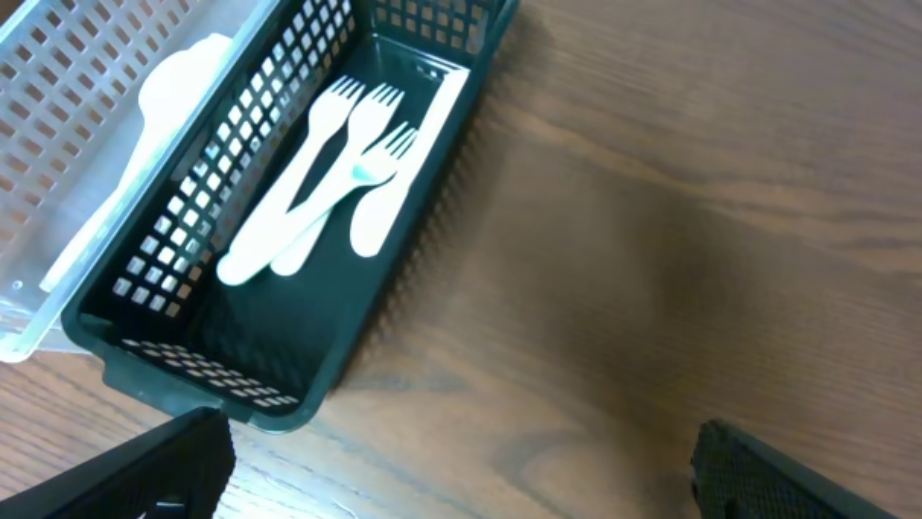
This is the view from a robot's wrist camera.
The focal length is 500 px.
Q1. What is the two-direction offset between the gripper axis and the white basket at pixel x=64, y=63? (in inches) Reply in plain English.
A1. In the gripper's frame, pointing the fingers straight at the white basket at pixel x=64, y=63 calls for a shift of 9.6 in left and 2.5 in up.

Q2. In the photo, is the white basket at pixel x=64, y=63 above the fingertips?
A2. Yes.

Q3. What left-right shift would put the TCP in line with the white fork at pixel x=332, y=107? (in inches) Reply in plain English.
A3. To be in line with the white fork at pixel x=332, y=107, the fingertips should slide 3.6 in left.

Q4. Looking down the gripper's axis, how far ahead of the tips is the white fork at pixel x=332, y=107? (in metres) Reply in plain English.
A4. Along where the gripper points, the separation between its tips and the white fork at pixel x=332, y=107 is 0.292 m.

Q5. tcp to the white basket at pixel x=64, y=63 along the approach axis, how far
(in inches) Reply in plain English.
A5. The approach depth from the fingertips to the white basket at pixel x=64, y=63 is about 9.9 in.

